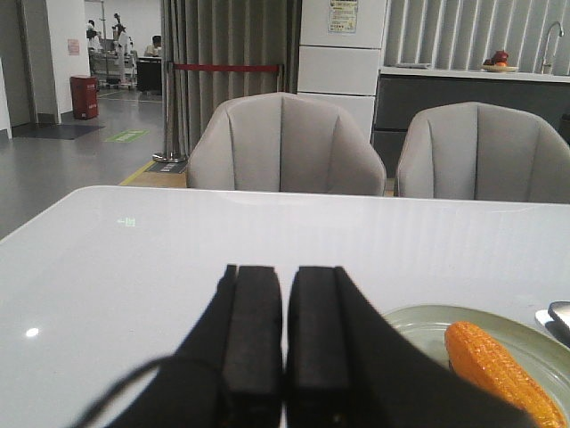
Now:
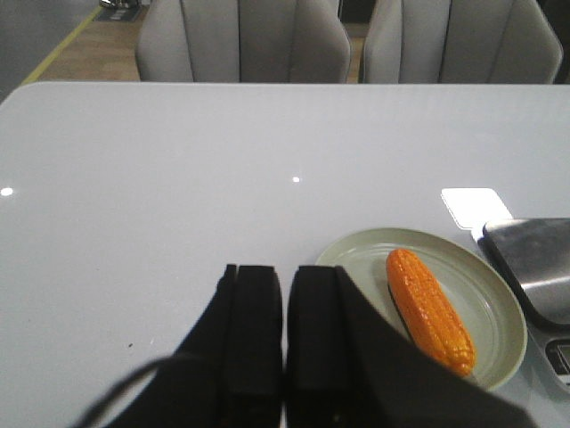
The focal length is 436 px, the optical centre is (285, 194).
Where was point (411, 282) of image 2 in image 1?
[477, 350]
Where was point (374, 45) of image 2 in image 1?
[407, 170]
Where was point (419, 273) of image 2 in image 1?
[485, 341]
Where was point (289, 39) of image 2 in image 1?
[327, 164]
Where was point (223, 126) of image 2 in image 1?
[265, 222]
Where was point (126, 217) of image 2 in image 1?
[164, 289]
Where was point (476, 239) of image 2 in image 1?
[542, 322]
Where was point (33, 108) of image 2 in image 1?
[88, 203]
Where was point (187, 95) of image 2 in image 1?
[231, 199]
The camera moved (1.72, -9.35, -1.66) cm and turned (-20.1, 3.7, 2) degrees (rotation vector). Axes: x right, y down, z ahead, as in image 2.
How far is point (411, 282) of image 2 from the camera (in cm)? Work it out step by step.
In image 1: (477, 350)
Lens distortion: small
With the camera's turn undone = (477, 350) rotated by (20.1, -3.7, -2) degrees = (437, 183)
Disparity in y = 183 - 282 = -99 px
Pixels from centre = 183 - 194 = -11 px
Depth = (focal length · move down - pixels from centre · move ahead) / disparity = (436 · (-9.35) - (-11) · (-1.66)) / (-99) = (-4076.6 - 18.26) / (-99) = -4094.86 / (-99) = 41.4 cm
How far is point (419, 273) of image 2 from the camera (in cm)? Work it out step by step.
In image 1: (485, 341)
Lens distortion: small
With the camera's turn undone = (485, 341) rotated by (20.1, -3.7, -2) degrees = (445, 175)
Disparity in y = 175 - 273 = -98 px
Pixels from centre = 175 - 194 = -19 px
Depth = (focal length · move down - pixels from centre · move ahead) / disparity = (436 · (-9.35) - (-19) · (-1.66)) / (-98) = (-4076.6 - 31.54) / (-98) = -4108.14 / (-98) = 41.9 cm
